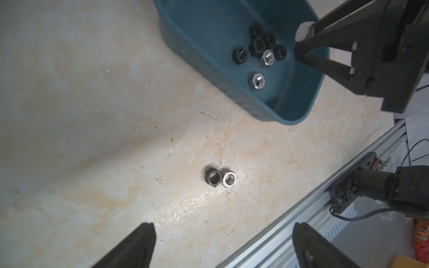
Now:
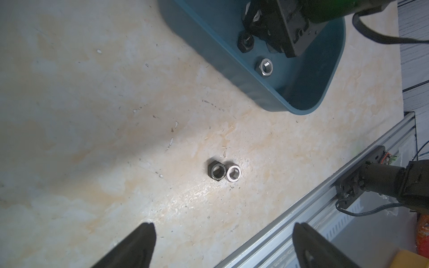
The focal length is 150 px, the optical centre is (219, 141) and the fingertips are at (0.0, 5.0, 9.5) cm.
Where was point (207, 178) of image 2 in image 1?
[205, 184]
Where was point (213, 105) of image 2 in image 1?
[209, 116]
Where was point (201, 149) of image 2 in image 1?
[199, 157]
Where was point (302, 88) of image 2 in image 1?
[292, 100]
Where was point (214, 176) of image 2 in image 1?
[210, 182]
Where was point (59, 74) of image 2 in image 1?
[71, 91]
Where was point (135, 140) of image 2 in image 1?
[138, 149]
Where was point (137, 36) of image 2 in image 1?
[141, 57]
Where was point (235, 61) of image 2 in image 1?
[227, 78]
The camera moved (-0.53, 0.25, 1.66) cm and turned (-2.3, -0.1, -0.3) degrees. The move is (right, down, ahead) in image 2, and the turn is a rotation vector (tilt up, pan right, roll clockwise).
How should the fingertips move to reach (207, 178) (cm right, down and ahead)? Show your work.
Same point in image 1: (205, 184)
Lens distortion: small
With the camera's turn undone = (205, 184) rotated by (2.3, 0.1, 0.3) degrees = (205, 177)
Disparity in x = 205 - 207 = -2 px, too small to triangulate
Depth ≈ 21.6 cm
Right of the camera ≈ -1.7 cm
Down from the camera ≈ 4.9 cm
From the fingertips = (right, down, depth) - fingertips = (-1.7, 4.9, 21.6) - (0.0, 5.0, 9.5) = (-1.7, -0.1, 12.1) cm
Would the fingertips close on that exact spot? no
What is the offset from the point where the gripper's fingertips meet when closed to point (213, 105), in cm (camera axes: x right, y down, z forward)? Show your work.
Same point in image 1: (209, 116)
Lens distortion: small
With the camera's turn undone = (209, 116) rotated by (2.3, 0.1, 0.3) degrees = (209, 110)
Disparity in y = 110 - 105 = 5 px, too small to triangulate
Depth ≈ 21.1 cm
Right of the camera ≈ -0.9 cm
Down from the camera ≈ -4.8 cm
From the fingertips = (right, down, depth) - fingertips = (-0.9, -4.8, 21.1) - (0.0, 5.0, 9.5) = (-0.9, -9.8, 11.6) cm
Would the fingertips close on that exact spot? no
